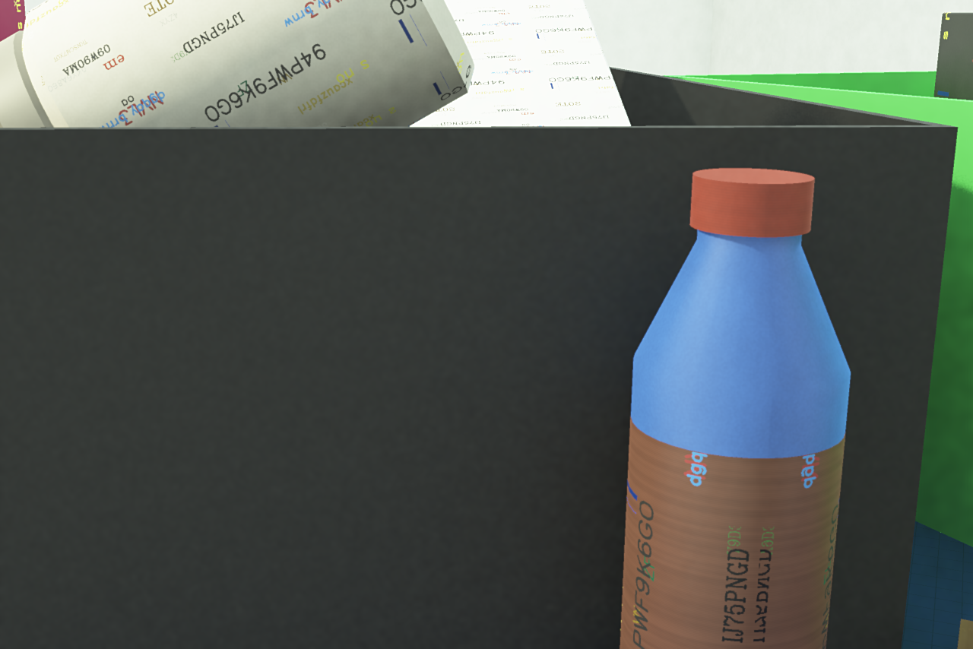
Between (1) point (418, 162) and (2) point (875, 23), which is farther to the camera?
(2) point (875, 23)

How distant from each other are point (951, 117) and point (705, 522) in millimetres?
239

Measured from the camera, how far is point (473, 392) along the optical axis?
1.134 feet

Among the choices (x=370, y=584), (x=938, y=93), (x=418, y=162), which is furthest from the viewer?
(x=938, y=93)

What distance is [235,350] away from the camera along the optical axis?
0.331 meters

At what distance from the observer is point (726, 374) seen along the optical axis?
11.62 inches

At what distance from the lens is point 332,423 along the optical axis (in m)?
0.341

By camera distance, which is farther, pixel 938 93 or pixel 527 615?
pixel 938 93

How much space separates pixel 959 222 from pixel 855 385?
0.441ft

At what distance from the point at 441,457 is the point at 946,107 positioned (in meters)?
0.252

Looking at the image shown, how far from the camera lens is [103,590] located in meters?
0.341

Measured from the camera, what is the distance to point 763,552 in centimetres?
30.3

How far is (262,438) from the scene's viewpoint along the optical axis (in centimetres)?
33.8

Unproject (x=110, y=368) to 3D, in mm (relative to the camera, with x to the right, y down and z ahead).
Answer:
(-100, 12, 326)

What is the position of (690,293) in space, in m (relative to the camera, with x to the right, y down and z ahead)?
(0.051, -0.008, 0.306)

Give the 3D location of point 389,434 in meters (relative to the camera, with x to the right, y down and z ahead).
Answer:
(-0.027, 0.031, 0.344)

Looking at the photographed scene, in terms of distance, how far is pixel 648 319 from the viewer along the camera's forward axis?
1.147 ft

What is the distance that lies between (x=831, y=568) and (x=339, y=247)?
156 millimetres

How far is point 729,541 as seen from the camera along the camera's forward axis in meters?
0.303

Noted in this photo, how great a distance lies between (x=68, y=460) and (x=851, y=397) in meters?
0.226

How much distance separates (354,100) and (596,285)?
0.301 feet

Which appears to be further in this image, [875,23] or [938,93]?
[875,23]

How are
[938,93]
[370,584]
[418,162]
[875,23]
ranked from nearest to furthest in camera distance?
[418,162]
[370,584]
[938,93]
[875,23]
